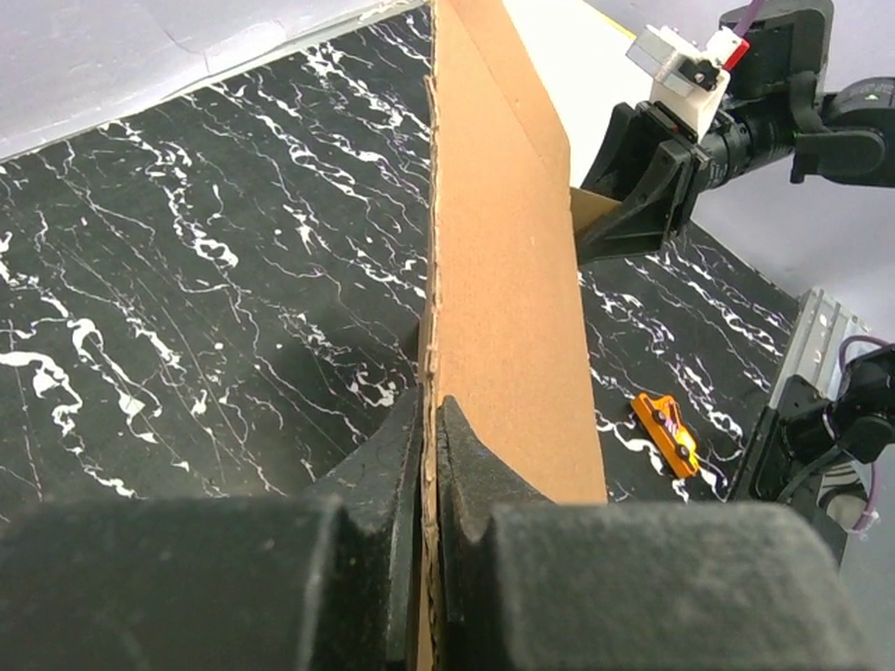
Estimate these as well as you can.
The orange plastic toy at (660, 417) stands 2.1 cm high.
